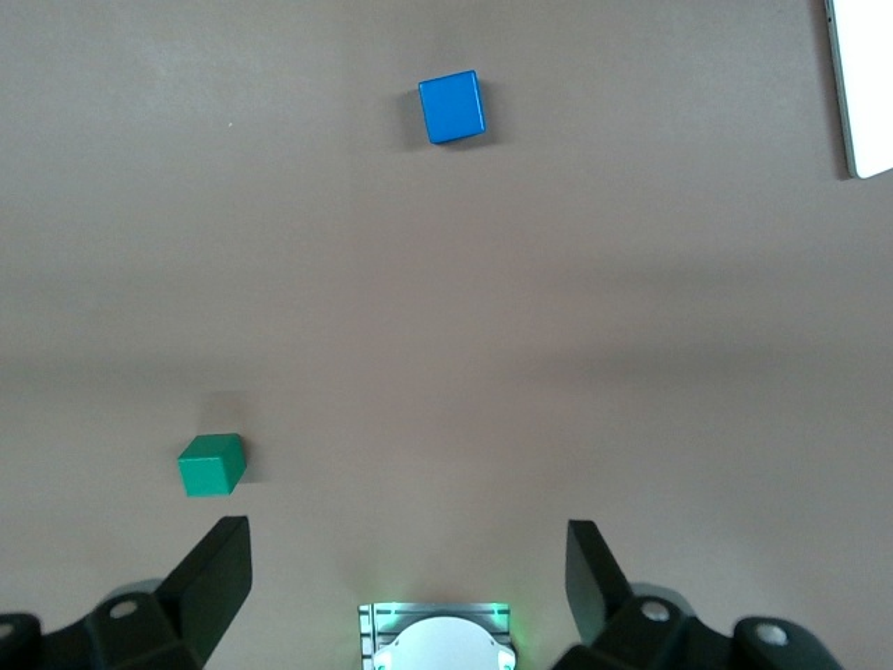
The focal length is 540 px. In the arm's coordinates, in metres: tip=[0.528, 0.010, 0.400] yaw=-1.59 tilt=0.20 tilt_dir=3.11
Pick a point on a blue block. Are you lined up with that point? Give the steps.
Blue block: pixel (451, 98)
Spot straight below the gripper: (435, 273)
Error right in the picture ≈ 0.017 m
Error up in the picture ≈ 0.158 m
Picture right, in the arm's axes = (cos(yaw), sin(yaw)) = (cos(-1.59), sin(-1.59)) = (-0.019, -1.000)
Picture up, in the arm's axes = (-sin(yaw), cos(yaw)) = (1.000, -0.019)
Move = error right · picture right + error up · picture up = 0.017 · (-0.019, -1.000) + 0.158 · (1.000, -0.019) = (0.158, -0.020) m
Target = tip + move = (0.528, 0.010) + (0.158, -0.020) = (0.686, -0.010) m
Distance to move = √(0.158² + (-0.020)²) = 0.159 m
Lined up (within 0.02 m)? 0.159 ≥ 0.02, so no
